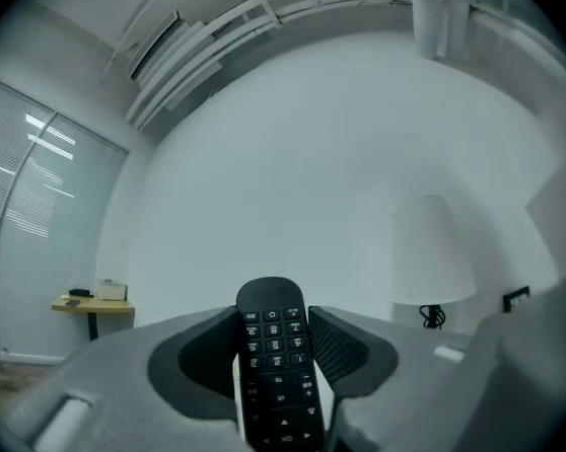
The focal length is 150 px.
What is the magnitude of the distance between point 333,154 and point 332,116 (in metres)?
0.195

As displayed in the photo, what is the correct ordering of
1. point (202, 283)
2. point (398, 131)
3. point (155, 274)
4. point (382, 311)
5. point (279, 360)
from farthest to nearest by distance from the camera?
point (155, 274)
point (202, 283)
point (398, 131)
point (382, 311)
point (279, 360)

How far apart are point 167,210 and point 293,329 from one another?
1.045 m

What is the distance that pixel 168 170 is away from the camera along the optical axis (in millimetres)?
1016

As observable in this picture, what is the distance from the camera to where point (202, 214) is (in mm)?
635

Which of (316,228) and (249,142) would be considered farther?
(249,142)

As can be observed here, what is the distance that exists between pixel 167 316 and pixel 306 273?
28.79 inches

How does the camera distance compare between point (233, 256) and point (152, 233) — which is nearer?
point (233, 256)

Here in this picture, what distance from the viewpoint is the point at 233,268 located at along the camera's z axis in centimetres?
48.0

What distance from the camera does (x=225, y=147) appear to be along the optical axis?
0.721 m

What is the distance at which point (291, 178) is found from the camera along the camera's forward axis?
1.598ft

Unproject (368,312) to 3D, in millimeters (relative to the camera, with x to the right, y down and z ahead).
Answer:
(199, 195, 296)

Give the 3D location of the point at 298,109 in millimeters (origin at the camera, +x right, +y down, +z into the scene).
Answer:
(72, -503, 580)

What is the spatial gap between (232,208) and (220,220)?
71 millimetres

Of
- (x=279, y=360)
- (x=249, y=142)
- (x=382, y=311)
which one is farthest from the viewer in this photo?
(x=249, y=142)

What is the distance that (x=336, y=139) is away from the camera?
462 mm

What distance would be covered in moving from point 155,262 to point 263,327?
99.4 cm

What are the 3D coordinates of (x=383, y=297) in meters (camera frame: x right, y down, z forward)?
(0.231, 0.158, 0.293)

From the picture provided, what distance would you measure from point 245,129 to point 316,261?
2.340ft

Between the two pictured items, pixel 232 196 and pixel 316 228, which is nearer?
pixel 316 228

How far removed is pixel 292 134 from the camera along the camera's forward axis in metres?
0.547

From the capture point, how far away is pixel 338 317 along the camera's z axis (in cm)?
6.6

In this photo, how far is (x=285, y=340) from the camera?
0.259 feet
